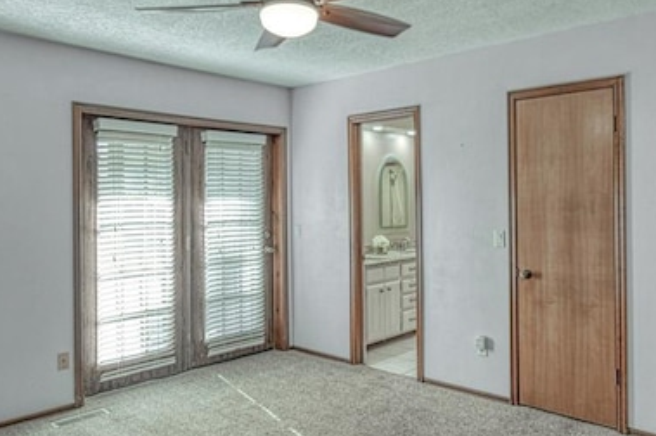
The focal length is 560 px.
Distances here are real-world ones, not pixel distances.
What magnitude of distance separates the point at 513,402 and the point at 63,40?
3.87 m

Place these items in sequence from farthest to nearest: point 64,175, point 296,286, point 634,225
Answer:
point 296,286 > point 64,175 > point 634,225

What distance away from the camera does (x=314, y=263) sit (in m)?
5.26

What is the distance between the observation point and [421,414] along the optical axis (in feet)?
12.1

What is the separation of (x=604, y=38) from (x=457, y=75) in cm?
104

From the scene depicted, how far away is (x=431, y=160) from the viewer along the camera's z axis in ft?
14.0

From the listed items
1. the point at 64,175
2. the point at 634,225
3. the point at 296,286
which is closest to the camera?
the point at 634,225

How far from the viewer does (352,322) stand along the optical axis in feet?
16.1

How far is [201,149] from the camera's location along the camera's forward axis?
4781 millimetres

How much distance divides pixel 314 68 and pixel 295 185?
1262 mm

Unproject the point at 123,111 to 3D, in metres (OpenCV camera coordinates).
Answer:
(-1.51, -0.79, 4.21)

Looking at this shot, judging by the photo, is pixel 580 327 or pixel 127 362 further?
pixel 127 362

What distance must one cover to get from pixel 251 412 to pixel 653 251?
2.68 meters

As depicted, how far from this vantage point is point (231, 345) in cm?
506

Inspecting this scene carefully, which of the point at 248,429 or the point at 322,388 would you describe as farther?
the point at 322,388

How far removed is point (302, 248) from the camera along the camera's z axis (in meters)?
5.36

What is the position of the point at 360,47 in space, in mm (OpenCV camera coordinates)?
(235, -1197, 3893)

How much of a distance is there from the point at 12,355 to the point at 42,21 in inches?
82.0

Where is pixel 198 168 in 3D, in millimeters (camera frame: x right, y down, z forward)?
(-1082, -421, 4771)

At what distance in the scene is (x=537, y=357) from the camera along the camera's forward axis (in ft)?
12.2

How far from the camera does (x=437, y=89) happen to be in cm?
421

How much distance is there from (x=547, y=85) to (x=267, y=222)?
2.83 m

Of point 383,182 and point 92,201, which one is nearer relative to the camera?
point 92,201
